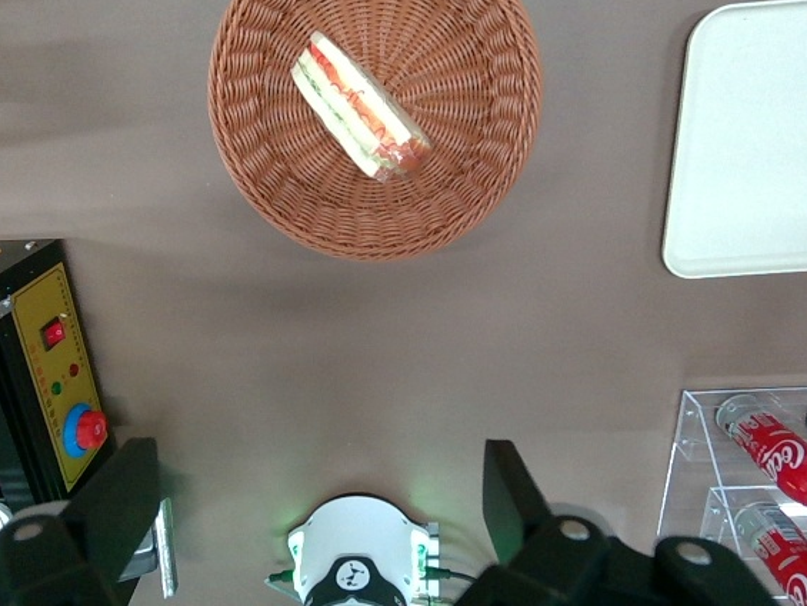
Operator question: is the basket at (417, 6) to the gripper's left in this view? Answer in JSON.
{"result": false}
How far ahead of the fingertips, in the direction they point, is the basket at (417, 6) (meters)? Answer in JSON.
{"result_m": 0.371}
